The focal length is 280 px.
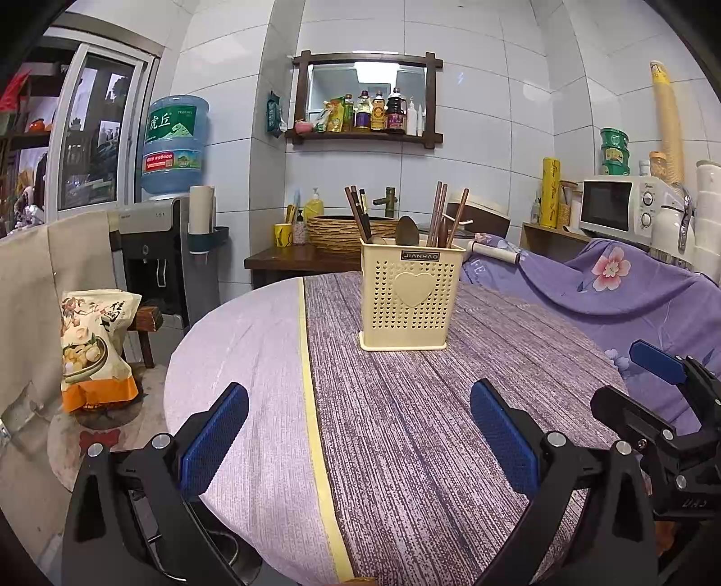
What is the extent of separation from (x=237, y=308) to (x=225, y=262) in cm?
64.9

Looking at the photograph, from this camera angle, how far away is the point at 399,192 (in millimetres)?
1290

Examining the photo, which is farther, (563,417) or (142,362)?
(142,362)

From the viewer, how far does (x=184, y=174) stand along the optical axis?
77.4 cm

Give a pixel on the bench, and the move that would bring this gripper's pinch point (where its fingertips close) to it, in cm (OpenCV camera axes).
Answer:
(276, 259), offset (-30.9, -19.5, 84.5)

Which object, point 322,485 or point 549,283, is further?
point 549,283

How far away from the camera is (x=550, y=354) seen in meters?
0.383

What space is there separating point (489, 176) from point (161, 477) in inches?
60.71

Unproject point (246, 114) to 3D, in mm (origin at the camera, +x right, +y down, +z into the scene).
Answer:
(-449, -743, 834)

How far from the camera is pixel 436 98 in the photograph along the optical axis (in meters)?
1.094

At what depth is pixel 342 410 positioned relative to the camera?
277mm

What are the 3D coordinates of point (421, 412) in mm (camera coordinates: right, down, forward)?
(65, 118, 276)

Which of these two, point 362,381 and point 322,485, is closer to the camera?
point 322,485

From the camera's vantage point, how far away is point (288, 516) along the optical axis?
15.4cm

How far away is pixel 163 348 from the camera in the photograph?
2.882ft

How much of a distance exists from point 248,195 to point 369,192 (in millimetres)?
606

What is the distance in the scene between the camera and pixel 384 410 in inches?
11.02

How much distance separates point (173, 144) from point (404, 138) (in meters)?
0.996
